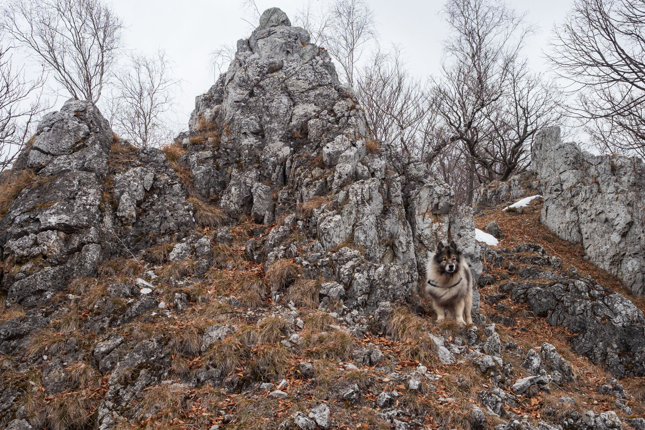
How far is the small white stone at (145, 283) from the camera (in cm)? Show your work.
Edges: (135, 280), (152, 288)
True size ≈ 37.0 cm
Size in the image = √((152 - 135)² + (288 - 280)²) = 19 px
Focal length ≈ 340 px
Depth = focal length × true size / size in the image = 340 × 37.0 / 19 = 662.1 cm
